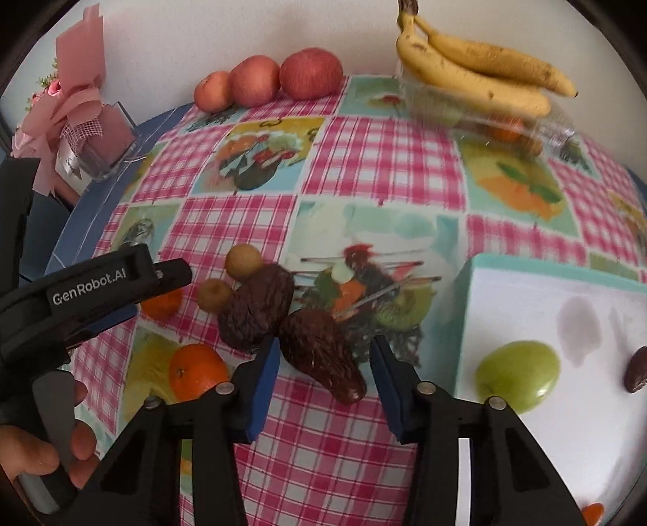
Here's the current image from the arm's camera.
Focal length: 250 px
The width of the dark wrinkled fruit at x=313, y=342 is 1.1 in.
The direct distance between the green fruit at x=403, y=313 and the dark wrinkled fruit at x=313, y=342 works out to 2.3 in.
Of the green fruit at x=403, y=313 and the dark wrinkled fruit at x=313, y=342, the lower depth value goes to the dark wrinkled fruit.
